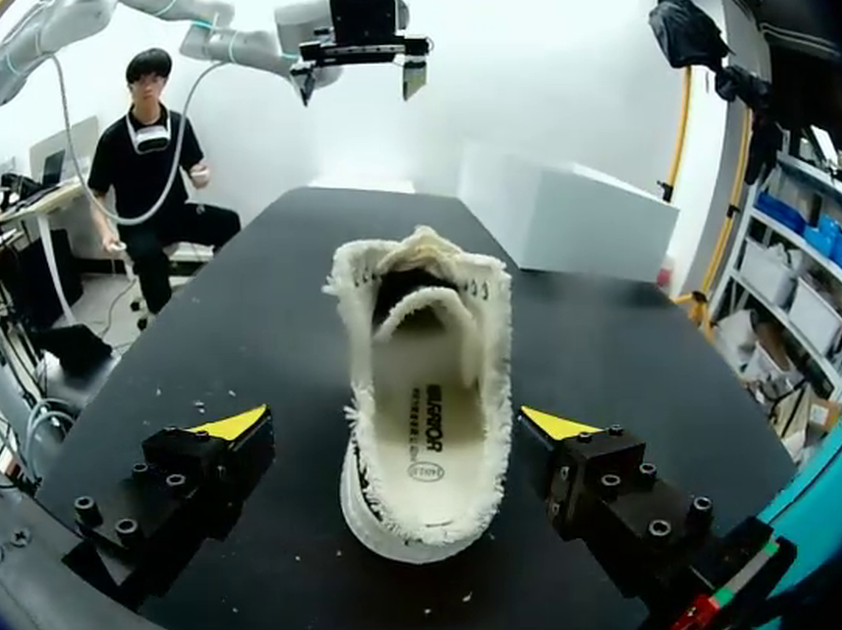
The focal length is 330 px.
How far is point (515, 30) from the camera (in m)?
1.124
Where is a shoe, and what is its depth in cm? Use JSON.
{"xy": [424, 397], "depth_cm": 18.0}
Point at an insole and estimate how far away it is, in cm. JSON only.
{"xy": [427, 453], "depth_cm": 14.9}
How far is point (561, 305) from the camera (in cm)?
34.2
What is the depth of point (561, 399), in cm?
21.9
